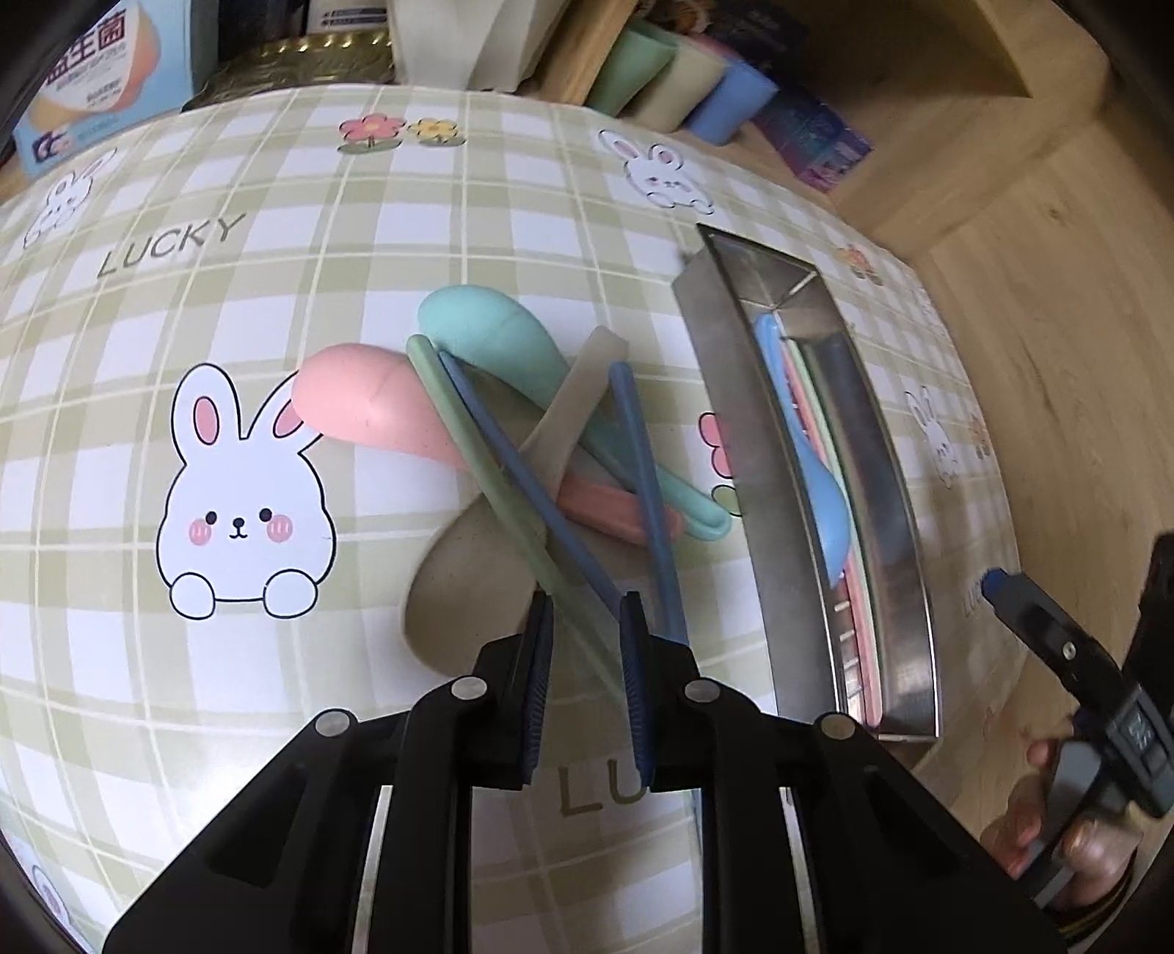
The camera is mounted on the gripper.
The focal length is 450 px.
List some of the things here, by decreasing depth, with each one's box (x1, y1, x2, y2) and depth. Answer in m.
1. metal rectangular tray: [673, 225, 941, 748]; 0.225 m
2. blue spoon: [754, 313, 851, 585]; 0.185 m
3. blue chopstick: [609, 362, 688, 645]; 0.162 m
4. teal spoon: [418, 285, 732, 541]; 0.152 m
5. blue chopstick: [439, 352, 621, 620]; 0.140 m
6. green chopstick: [406, 335, 625, 701]; 0.133 m
7. pink spoon: [292, 343, 684, 546]; 0.129 m
8. beige spoon: [402, 327, 628, 675]; 0.128 m

